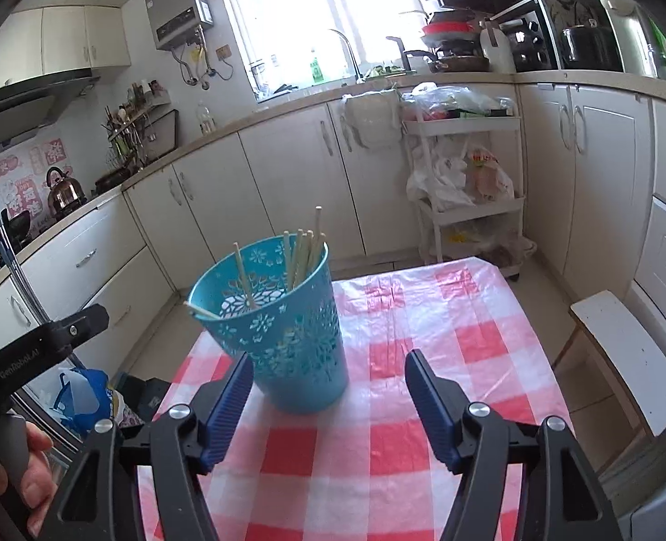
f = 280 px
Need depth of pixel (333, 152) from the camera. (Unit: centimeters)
101.0
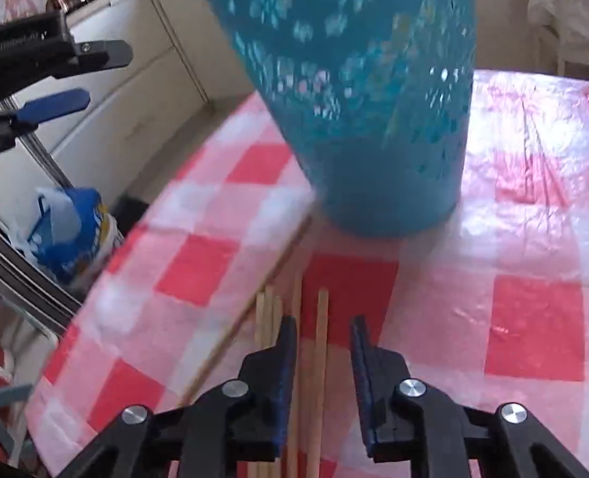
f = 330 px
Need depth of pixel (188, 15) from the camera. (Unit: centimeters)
109.1
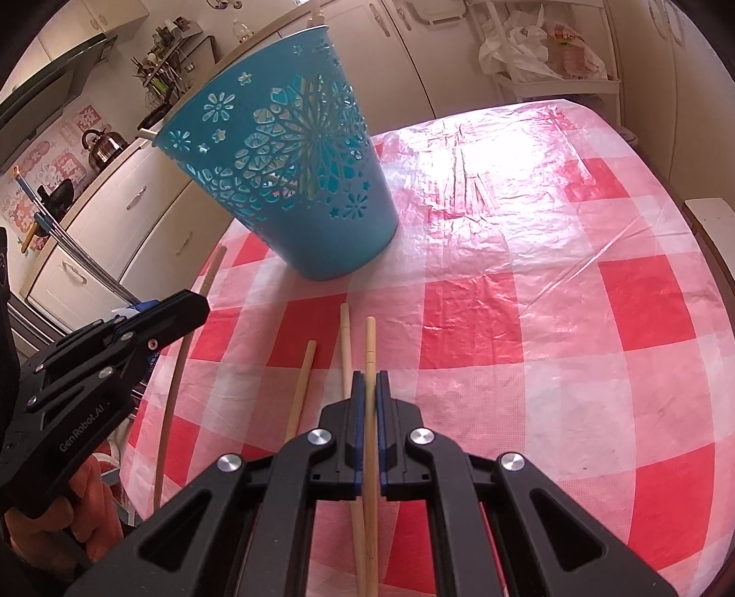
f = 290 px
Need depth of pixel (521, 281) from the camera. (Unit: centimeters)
14.8
